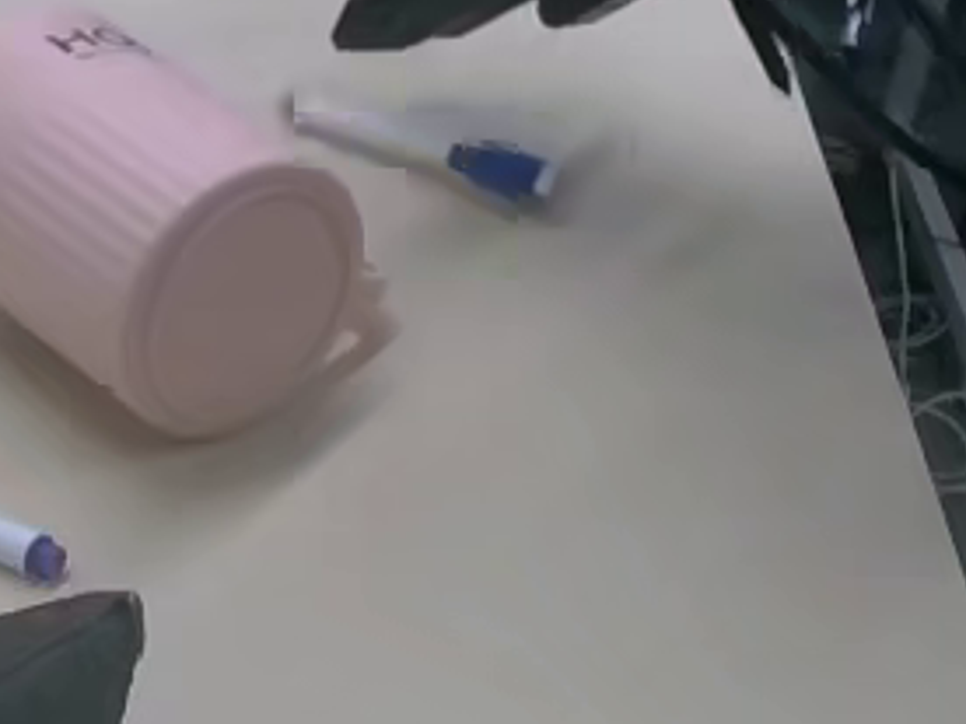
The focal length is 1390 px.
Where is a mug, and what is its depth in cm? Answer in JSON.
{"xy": [117, 229], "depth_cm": 29.9}
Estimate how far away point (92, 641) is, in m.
0.094
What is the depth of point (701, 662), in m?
0.306
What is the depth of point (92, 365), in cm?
31.4
